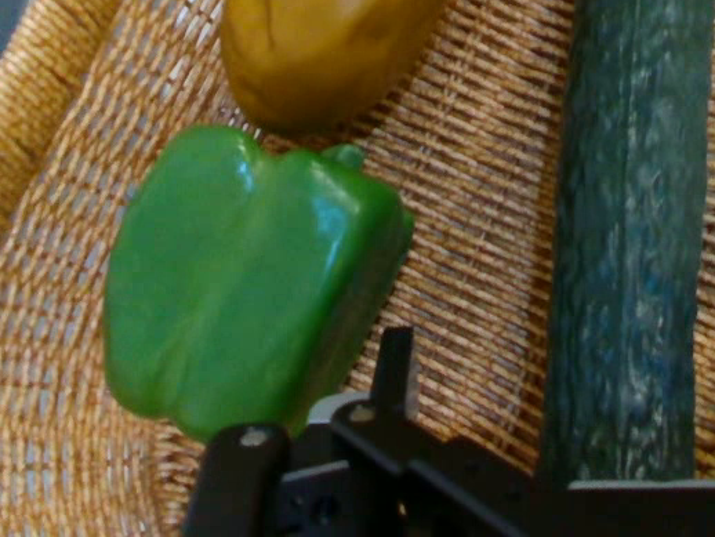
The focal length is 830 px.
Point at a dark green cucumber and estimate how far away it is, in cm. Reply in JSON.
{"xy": [617, 423], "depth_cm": 18.0}
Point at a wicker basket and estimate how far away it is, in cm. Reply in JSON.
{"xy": [108, 66], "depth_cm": 25.0}
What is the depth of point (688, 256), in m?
0.20
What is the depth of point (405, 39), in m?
0.24
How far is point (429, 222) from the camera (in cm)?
25.9
